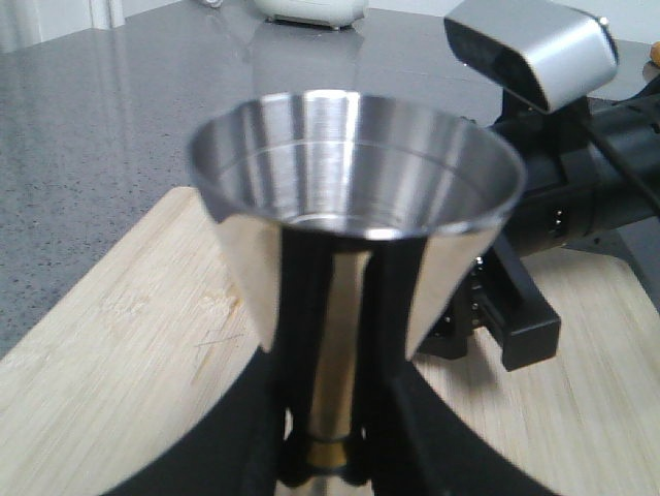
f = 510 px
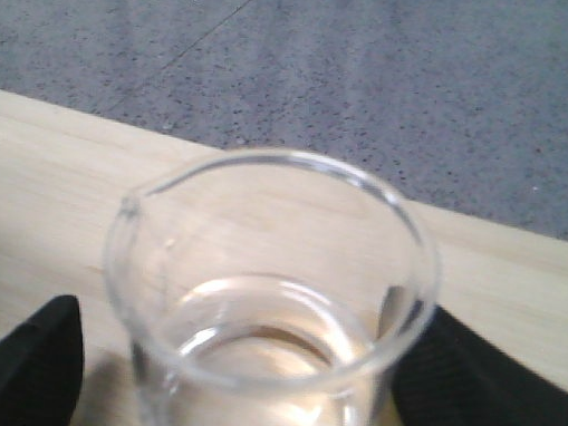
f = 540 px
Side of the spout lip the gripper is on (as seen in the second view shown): left
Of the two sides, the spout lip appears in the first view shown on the right.
